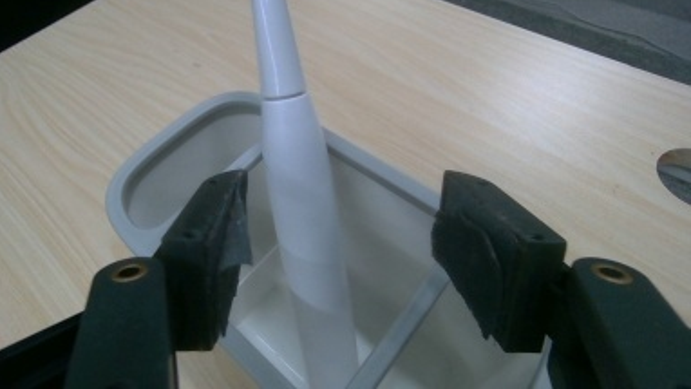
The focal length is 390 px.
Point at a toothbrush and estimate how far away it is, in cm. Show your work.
Location: (295, 154)
Endpoints: (267, 175), (330, 165)
Apparent span = sqrt((330 - 267)^2 + (175 - 165)^2) = 64 px
Actual span ≈ 2.2 cm
Distance from the camera = focal length * actual span / apparent span = 390 * 2.2 / 64 = 13.4 cm
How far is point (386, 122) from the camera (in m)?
0.292
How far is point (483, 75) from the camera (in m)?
0.312
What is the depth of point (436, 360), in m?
0.194
